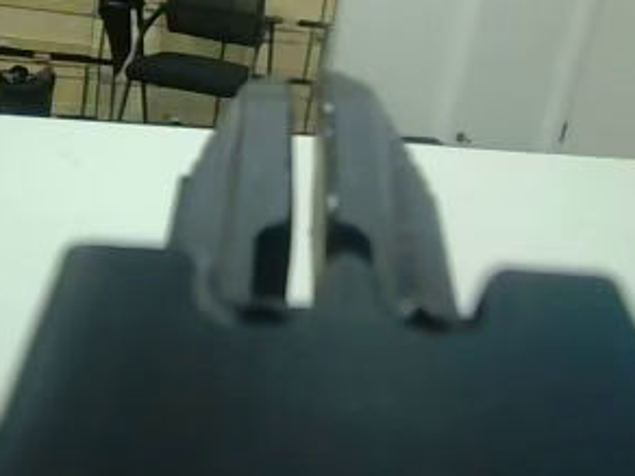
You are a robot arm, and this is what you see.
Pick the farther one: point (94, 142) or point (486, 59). point (486, 59)
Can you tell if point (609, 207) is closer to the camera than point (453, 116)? Yes.
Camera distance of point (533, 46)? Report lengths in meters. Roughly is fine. 2.8
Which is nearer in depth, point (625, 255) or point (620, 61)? point (625, 255)
